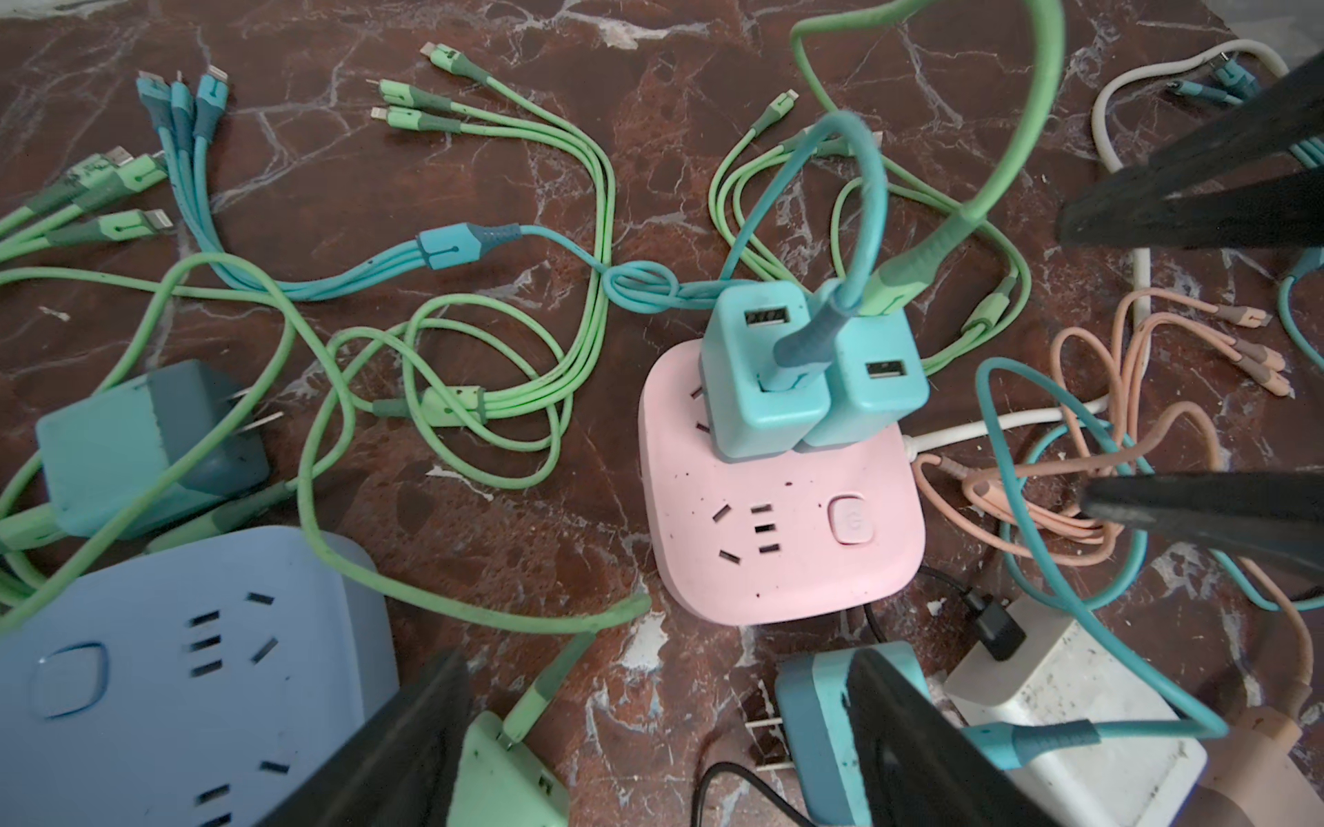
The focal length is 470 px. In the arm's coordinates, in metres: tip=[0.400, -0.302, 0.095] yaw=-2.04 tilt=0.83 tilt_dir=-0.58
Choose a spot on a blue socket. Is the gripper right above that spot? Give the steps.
Blue socket: pixel (180, 681)
Spot straight below the gripper: (628, 644)
Offset right in the picture ≈ -0.126 m
Offset up in the picture ≈ -0.004 m
Picture right, in the arm's axes = (cos(yaw), sin(yaw)) = (cos(-2.04), sin(-2.04)) = (-0.452, -0.892)
Picture up, in the arm's axes = (-sin(yaw), cos(yaw)) = (0.892, -0.452)
Move = offset right * picture right + offset up * picture up = -0.126 * (-0.452, -0.892) + (-0.004) * (0.892, -0.452) = (0.053, 0.114) m
Goal = tip + move = (0.400, -0.302) + (0.053, 0.114) = (0.453, -0.188) m
Length of the move = sqrt(0.053^2 + 0.114^2) = 0.126 m
Lined up (within 0.02 m)? 0.126 >= 0.02, so no
